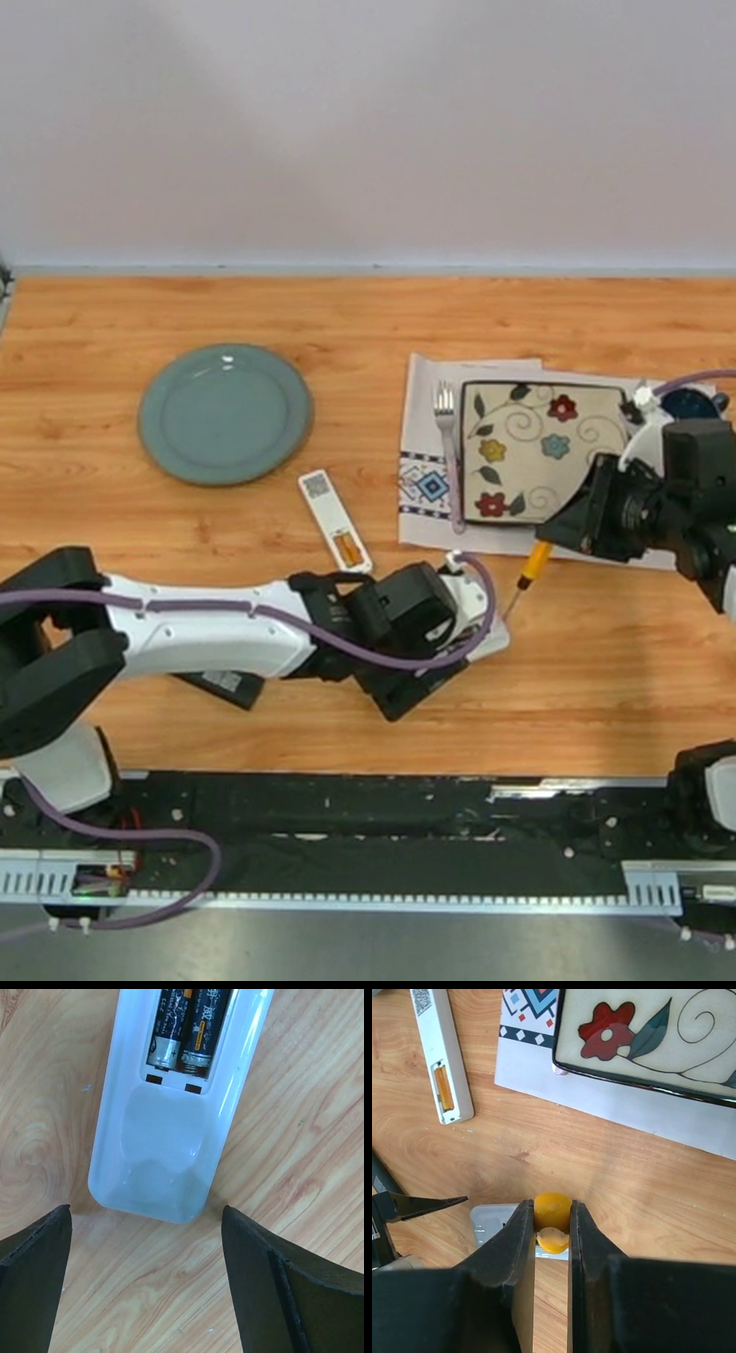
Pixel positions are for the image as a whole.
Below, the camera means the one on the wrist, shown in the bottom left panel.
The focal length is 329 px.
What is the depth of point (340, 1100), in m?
0.129
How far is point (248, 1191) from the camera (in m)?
0.146
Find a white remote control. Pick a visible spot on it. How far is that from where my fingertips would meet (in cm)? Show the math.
Where the fingertips would meet: at (146, 1212), depth ≈ 14.9 cm
White remote control: at (167, 1133), depth ≈ 12.2 cm
Ahead = object depth − fingertip depth = 12.2 − 14.9 = -2.7 cm
Right of the fingertips ≈ 0.8 cm
Down from the fingertips ≈ -3.3 cm
Total distance = √(ahead² + right² + down²) = √((-2.7)² + 0.8² + (-3.3)²) = 4.3 cm
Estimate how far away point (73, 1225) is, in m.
0.158
